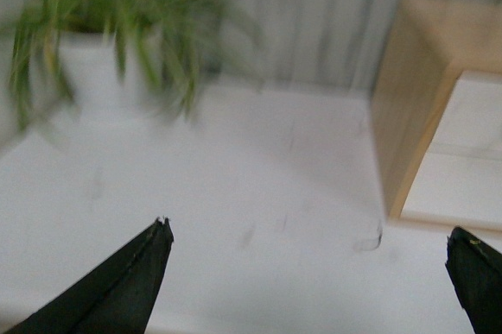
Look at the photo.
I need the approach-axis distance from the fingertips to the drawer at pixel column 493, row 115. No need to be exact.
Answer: 0.22 metres
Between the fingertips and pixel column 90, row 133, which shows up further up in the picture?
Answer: pixel column 90, row 133
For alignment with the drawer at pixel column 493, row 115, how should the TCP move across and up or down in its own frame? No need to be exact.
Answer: right 0.20 metres, then down 0.06 metres
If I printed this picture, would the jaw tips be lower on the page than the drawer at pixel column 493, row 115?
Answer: yes
